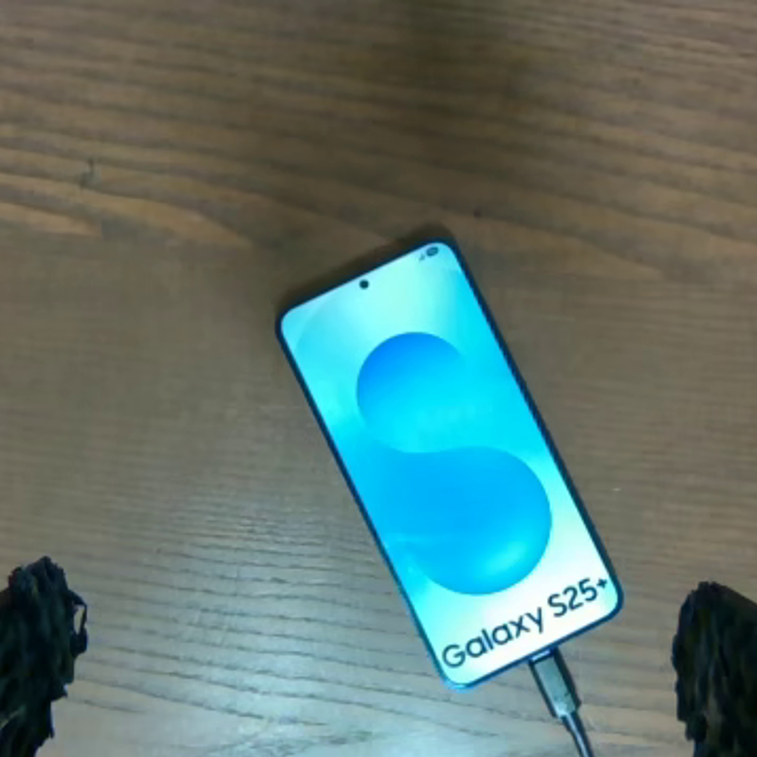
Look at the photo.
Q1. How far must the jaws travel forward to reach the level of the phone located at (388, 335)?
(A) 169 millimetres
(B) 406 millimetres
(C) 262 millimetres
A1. (A)

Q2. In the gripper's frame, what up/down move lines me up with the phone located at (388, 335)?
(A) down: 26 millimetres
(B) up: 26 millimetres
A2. (A)

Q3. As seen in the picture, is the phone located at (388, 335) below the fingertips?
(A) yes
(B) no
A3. (B)

